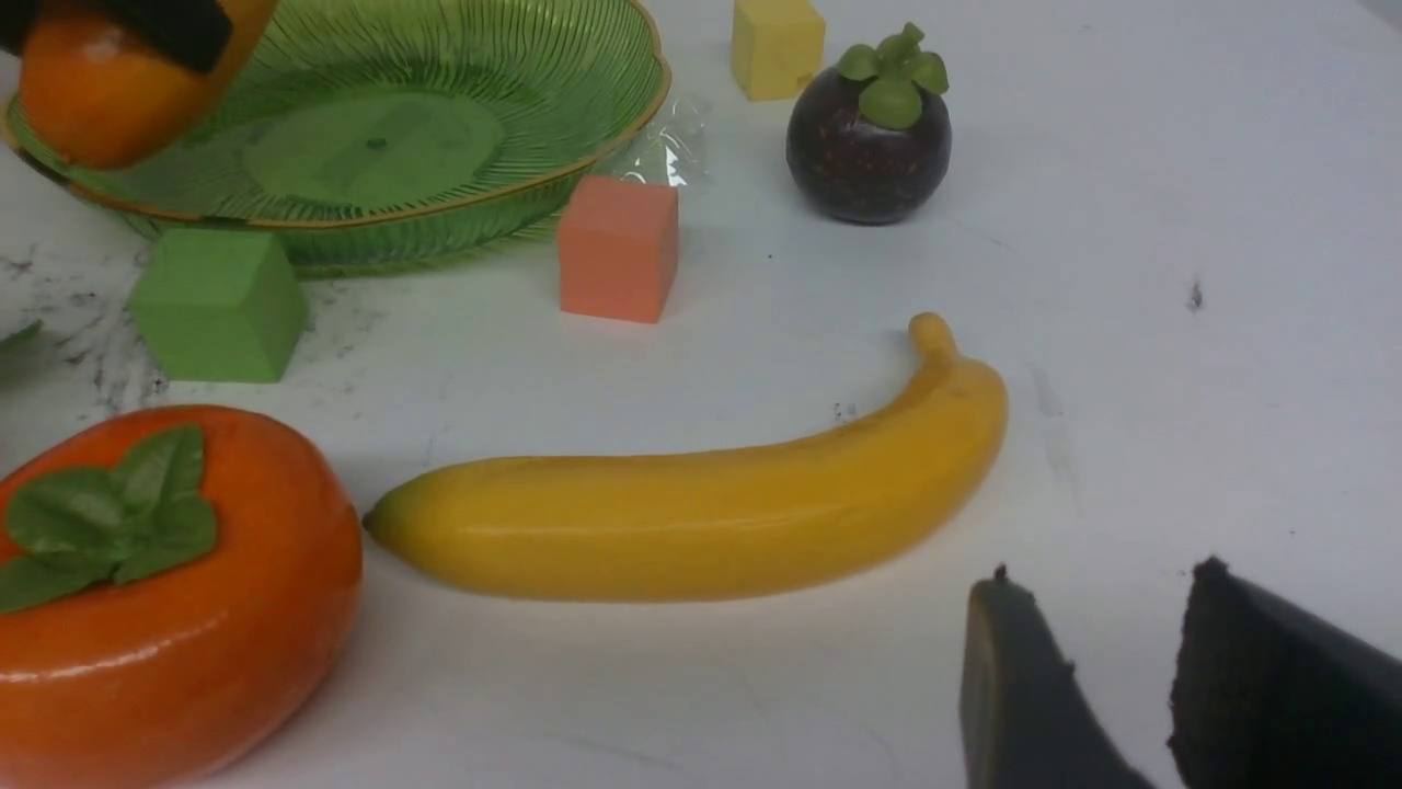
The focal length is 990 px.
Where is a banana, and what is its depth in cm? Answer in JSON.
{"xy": [723, 524], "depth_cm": 25.4}
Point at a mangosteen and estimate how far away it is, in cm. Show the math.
Location: (869, 124)
Edge pixels: (805, 194), (946, 75)
Span in pixels = √((946 - 805)² + (194 - 75)²) = 185 px
Actual span ≈ 6.8 cm
Distance from the camera = focal length × actual span / span in pixels = 990 × 6.8 / 185 = 36.4 cm
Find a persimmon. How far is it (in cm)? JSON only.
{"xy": [182, 529], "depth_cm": 20.5}
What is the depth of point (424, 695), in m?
0.249
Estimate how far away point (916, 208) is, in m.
0.402
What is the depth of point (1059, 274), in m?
0.388
